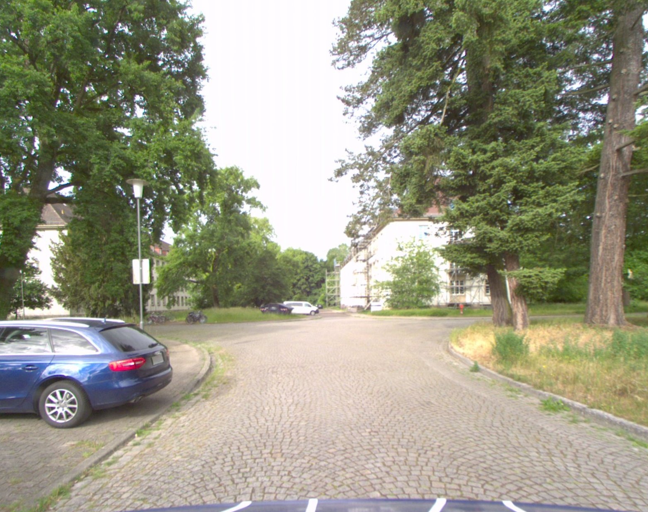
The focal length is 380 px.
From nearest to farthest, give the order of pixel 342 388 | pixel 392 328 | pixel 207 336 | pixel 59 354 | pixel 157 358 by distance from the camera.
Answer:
pixel 59 354 → pixel 157 358 → pixel 342 388 → pixel 207 336 → pixel 392 328

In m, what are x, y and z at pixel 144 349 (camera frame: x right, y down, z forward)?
(-2.73, 1.42, 5.53)

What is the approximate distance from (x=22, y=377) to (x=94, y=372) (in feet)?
2.99

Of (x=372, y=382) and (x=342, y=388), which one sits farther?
(x=372, y=382)

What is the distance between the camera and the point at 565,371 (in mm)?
7042

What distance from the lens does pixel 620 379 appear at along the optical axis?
597 centimetres

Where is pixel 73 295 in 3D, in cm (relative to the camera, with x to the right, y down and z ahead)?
(-2456, 391, 3619)

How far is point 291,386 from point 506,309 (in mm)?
10682

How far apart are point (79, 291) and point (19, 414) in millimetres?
37070

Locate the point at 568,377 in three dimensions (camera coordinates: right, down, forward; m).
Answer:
(4.32, 2.16, 6.58)

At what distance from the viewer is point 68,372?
186 inches

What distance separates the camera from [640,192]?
14.1 meters

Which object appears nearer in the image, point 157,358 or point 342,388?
point 157,358

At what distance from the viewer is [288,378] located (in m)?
8.30

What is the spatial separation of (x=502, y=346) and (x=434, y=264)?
107 ft

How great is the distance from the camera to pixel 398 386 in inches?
288

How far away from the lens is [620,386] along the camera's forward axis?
5909 millimetres

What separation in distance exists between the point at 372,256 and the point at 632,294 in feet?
151

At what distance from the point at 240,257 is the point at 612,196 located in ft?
152

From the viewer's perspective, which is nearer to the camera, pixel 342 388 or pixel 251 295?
pixel 342 388

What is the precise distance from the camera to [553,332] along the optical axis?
12329 millimetres

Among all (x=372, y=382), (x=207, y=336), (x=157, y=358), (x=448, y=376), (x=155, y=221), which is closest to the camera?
(x=157, y=358)

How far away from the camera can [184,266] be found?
5220 centimetres
